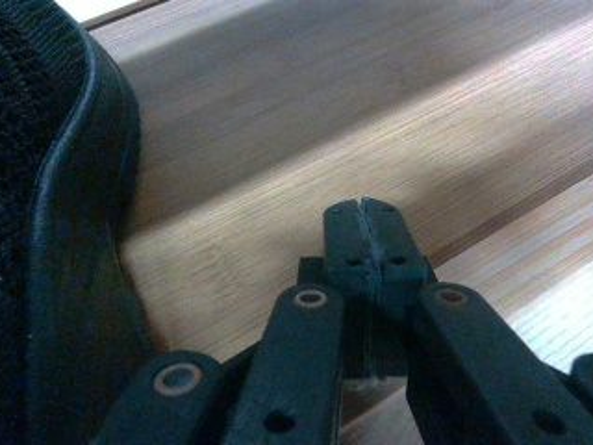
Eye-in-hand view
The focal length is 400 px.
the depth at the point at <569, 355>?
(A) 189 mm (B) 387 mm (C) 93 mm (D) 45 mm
(C)
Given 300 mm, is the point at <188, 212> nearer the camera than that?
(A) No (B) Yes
(B)
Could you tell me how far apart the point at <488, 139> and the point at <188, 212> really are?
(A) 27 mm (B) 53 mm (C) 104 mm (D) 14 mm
(C)
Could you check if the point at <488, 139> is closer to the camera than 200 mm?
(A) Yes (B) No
(A)
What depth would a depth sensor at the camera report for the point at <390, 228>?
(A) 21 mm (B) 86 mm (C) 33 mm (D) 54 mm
(B)
